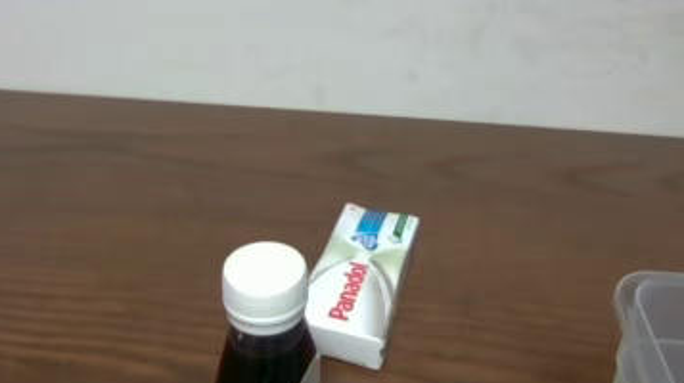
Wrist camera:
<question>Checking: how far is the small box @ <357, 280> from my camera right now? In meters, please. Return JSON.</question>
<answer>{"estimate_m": 0.348}</answer>
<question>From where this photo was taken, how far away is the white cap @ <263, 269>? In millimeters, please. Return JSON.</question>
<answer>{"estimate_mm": 218}</answer>
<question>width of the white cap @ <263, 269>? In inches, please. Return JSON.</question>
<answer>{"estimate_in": 1.1}</answer>
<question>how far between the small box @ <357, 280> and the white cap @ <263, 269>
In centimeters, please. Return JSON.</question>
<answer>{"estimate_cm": 13.3}</answer>
